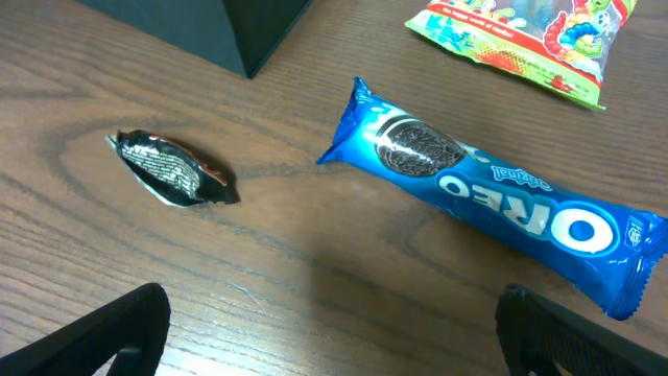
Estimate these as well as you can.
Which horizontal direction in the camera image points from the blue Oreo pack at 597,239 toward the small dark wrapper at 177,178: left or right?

Left

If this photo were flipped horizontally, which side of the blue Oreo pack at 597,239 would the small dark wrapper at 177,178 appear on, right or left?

Right

